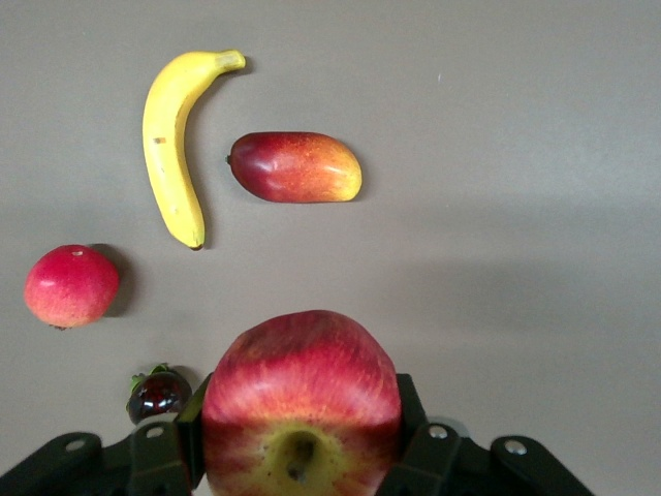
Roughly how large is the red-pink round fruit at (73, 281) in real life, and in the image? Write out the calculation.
Actual span ≈ 7.8 cm
Endpoints: (52, 324), (90, 248)
Span in pixels = √((90 − 52)² + (324 − 248)²) = 85 px
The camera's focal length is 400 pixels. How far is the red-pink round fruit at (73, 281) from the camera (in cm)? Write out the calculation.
Distance from the camera = focal length × actual span / span in pixels = 400 × 7.8 / 85 = 36.7 cm
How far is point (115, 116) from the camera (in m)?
0.402
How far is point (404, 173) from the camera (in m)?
0.394
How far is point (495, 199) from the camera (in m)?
0.393
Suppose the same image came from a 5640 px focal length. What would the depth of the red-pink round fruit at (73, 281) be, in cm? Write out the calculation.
Distance from the camera = focal length × actual span / span in pixels = 5640 × 7.8 / 85 = 517.6 cm
